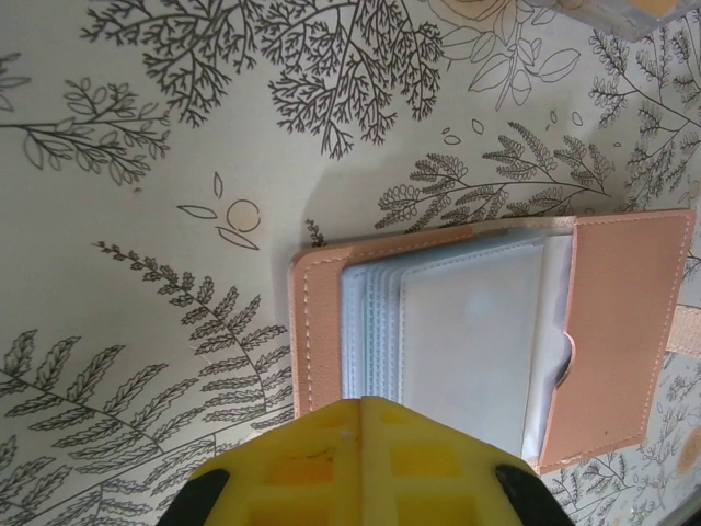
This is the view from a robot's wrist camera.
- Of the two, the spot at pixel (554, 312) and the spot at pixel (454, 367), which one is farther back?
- The spot at pixel (554, 312) is further away.
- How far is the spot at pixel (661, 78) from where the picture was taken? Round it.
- Estimated at 7 inches.
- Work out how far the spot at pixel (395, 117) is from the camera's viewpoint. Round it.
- It's roughly 4 inches from the lens.
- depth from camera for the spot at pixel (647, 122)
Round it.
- The spot at pixel (647, 122) sits about 7 inches away.
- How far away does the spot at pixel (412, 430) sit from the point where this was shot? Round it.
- I'd say 3 inches.
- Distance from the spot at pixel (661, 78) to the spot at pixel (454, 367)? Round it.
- About 6 inches apart.
